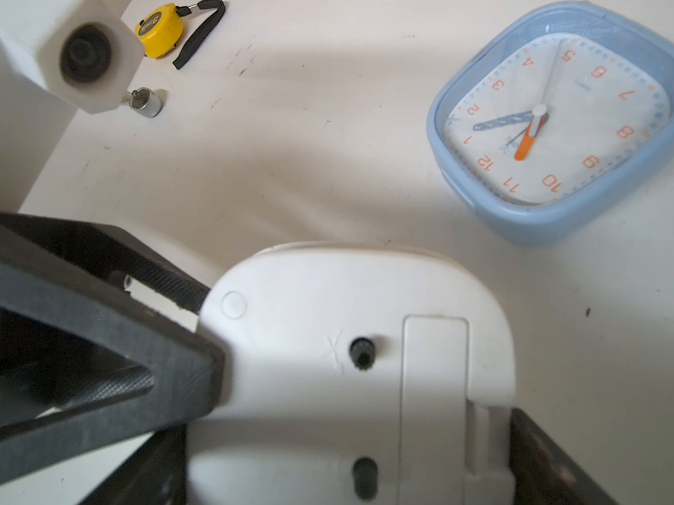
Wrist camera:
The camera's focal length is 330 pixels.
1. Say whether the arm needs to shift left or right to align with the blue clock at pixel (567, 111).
Right
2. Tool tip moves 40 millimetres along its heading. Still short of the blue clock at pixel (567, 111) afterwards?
Yep
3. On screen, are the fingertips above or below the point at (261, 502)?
Above
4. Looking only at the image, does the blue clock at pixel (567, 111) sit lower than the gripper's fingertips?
Nope
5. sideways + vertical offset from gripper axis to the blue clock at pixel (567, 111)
101 millimetres to the right, then 73 millimetres up
